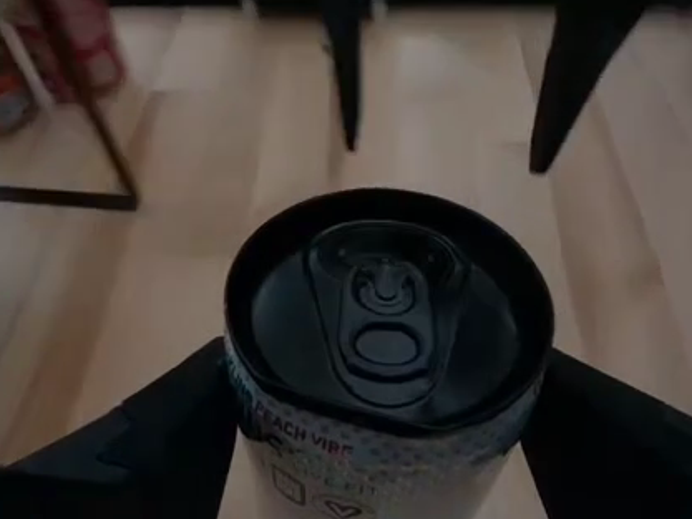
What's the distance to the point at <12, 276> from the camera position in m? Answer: 0.295 meters
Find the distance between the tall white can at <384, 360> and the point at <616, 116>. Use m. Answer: 0.356 meters
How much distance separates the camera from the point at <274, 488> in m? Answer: 0.093 meters
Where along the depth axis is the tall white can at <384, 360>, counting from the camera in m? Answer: 0.082 meters
